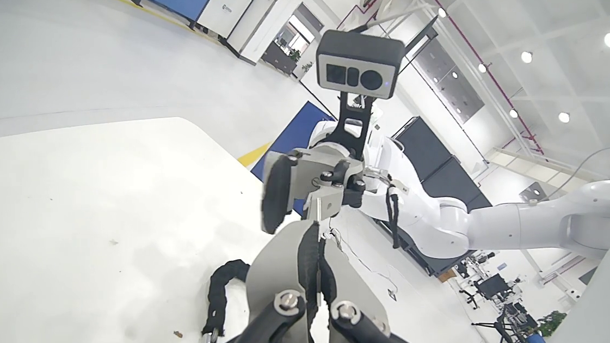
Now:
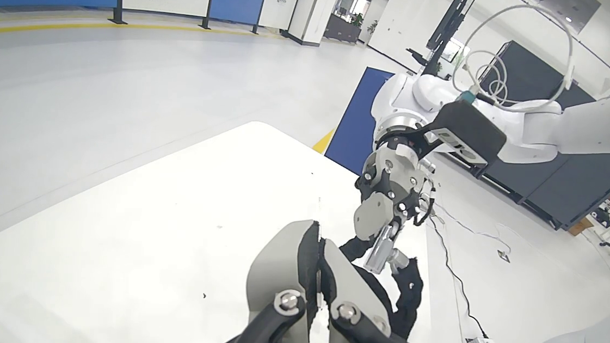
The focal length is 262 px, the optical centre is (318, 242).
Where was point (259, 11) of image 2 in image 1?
[201, 9]
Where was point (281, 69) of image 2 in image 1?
[212, 73]
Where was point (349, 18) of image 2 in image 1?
[287, 51]
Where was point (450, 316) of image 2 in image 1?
out of view
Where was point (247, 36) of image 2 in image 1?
[182, 29]
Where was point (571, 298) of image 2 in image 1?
[439, 335]
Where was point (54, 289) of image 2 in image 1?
out of view
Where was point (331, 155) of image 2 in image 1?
[257, 173]
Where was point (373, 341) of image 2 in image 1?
on the gripper
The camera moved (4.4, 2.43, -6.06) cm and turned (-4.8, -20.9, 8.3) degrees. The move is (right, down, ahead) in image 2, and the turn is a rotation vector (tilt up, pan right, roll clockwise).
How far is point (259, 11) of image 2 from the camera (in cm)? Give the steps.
In image 1: (201, 9)
Lens distortion: too large to triangulate
Estimated depth: about 431.4 cm
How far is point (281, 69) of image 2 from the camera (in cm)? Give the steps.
In image 1: (212, 73)
Lens distortion: small
Without the rotation = (212, 73) rotated by (4.8, 20.9, -8.3) degrees = (286, 68)
Disparity in x = 286 - 281 = 5 px, too small to triangulate
Estimated depth: about 363.5 cm
